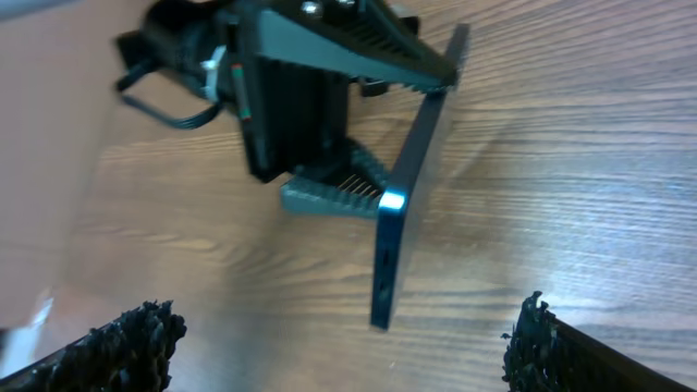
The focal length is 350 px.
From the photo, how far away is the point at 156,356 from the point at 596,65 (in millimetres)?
355

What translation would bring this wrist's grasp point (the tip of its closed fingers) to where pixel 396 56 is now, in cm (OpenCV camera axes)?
(2.0, -8.9, 4.3)

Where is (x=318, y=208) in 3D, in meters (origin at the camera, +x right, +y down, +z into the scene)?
(-0.015, 0.008, 0.204)

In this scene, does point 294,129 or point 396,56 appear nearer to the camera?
point 396,56

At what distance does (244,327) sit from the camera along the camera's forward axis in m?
0.411

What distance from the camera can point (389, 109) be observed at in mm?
386

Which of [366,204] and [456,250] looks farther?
[456,250]

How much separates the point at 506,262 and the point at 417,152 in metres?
0.211

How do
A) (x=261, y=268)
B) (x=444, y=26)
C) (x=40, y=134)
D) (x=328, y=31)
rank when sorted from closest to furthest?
(x=328, y=31), (x=444, y=26), (x=261, y=268), (x=40, y=134)

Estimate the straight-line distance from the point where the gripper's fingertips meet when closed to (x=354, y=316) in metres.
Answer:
0.259

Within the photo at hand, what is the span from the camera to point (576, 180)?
0.273m

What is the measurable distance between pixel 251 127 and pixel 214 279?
33.0 centimetres

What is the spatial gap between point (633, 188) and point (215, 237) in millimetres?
452

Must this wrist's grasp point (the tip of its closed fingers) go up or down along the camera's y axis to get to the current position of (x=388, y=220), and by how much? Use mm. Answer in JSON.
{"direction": "up", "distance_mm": 27}

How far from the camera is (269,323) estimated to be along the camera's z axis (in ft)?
1.288

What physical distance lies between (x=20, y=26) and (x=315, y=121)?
31.02 inches

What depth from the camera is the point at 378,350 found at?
31.9 cm

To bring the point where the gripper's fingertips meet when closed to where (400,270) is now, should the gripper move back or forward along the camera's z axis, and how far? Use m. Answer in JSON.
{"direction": "forward", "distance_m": 0.029}

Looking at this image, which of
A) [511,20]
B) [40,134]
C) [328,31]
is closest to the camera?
[328,31]

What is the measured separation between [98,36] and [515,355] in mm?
972

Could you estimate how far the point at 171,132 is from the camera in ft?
2.038

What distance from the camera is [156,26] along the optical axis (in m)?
0.219

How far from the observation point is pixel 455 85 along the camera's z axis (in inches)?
5.61

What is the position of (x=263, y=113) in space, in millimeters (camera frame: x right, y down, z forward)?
(-42, -41, 179)

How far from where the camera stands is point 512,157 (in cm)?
30.3

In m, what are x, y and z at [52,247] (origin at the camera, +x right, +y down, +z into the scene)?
(-0.589, 0.107, 0.705)

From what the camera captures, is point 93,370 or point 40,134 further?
point 40,134
